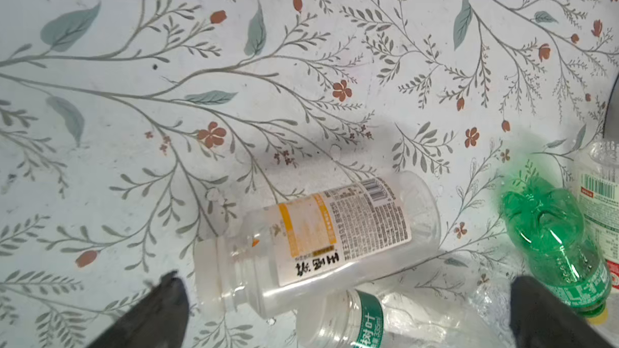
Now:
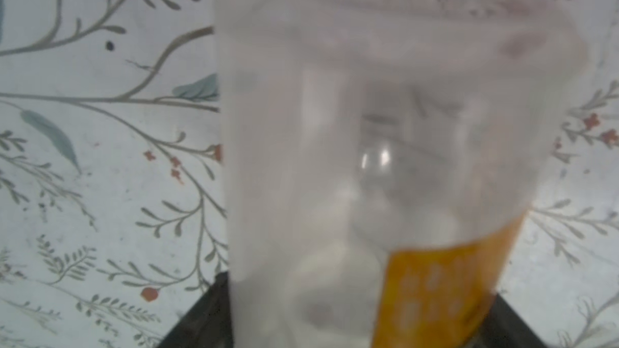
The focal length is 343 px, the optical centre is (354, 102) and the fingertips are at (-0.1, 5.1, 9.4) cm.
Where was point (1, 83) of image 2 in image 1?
[43, 75]
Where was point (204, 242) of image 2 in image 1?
[163, 200]
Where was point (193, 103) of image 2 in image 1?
[195, 105]
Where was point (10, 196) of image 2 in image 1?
out of view
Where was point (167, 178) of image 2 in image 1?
[155, 151]
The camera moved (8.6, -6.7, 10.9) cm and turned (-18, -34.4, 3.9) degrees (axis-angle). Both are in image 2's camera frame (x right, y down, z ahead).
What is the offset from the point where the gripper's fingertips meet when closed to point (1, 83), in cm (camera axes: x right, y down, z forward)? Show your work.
In image 1: (43, 75)
Lens distortion: small
With the camera's turn undone = (43, 75) rotated by (18, 34.4, -3.9) degrees = (296, -9)
Disparity in x = 296 − 1 = 295 px
Pixels from centre = 296 − 354 = -58 px
Depth = (focal length × move right − pixels from centre × move ahead) / disparity = (343 × 8.6 − (-58) × 10.9) / 295 = (2949.8 − (-632.2)) / 295 = 3582 / 295 = 12.1 cm
Right of the camera = (x − centre x) × depth / focal length = (1 − 354) × 12.1 / 343 = -12.5 cm
Down from the camera = (y − centre y) × depth / focal length = (83 − 102) × 12.1 / 343 = -0.7 cm
Offset = (right, down, depth) − fingertips = (-12.5, -0.7, 12.1) − (-0.1, 5.1, 9.4) = (-12.4, -5.8, 2.7) cm
Between the fingers? no
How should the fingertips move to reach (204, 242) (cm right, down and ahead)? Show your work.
In image 1: (163, 200)
Lens distortion: small
With the camera's turn undone = (163, 200) rotated by (18, 34.4, -3.9) degrees = (392, 86)
Disparity in x = 392 − 204 = 188 px
Pixels from centre = 392 − 354 = 38 px
Depth = (focal length × move right − pixels from centre × move ahead) / disparity = (343 × 8.6 − 38 × 10.9) / 188 = (2949.8 − 414.2) / 188 = 2535.6 / 188 = 13.5 cm
Right of the camera ≈ -5.9 cm
Down from the camera ≈ 5.2 cm
Offset = (right, down, depth) − fingertips = (-5.9, 5.2, 13.5) − (-0.1, 5.1, 9.4) = (-5.8, 0.1, 4.1) cm
Between the fingers? no
